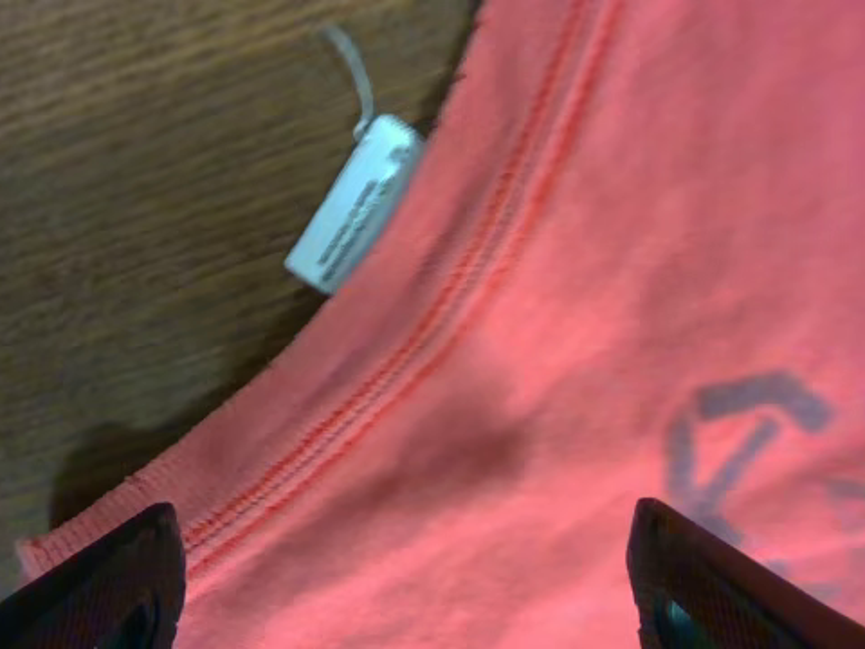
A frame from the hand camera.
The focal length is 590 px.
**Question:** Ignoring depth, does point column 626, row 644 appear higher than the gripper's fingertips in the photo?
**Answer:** No.

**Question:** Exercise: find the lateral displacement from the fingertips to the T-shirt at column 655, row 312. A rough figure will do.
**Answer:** Right 50mm.

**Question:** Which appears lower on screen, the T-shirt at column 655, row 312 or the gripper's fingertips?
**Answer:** The gripper's fingertips.

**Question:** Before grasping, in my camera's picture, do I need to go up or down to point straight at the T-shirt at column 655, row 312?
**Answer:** Up.

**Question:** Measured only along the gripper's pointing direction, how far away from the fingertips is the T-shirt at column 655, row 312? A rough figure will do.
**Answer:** 37mm.

